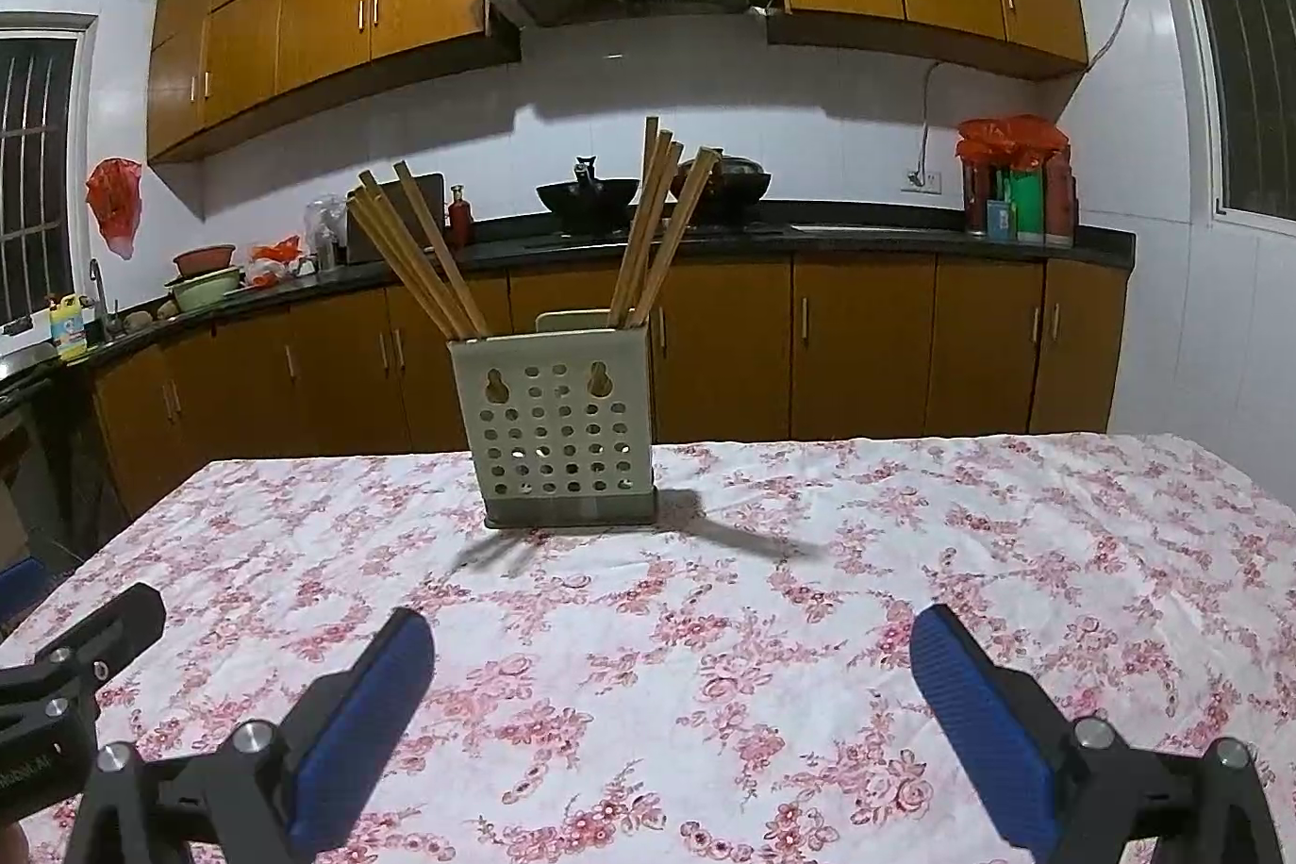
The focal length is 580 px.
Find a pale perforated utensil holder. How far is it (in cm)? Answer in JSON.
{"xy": [554, 403], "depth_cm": 37.9}
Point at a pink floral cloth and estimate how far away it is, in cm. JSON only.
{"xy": [674, 811], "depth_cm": 20.3}
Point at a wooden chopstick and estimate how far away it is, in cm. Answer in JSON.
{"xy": [701, 168], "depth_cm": 29.4}
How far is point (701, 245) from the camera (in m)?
1.44
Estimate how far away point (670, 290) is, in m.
1.49
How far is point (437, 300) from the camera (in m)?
0.34
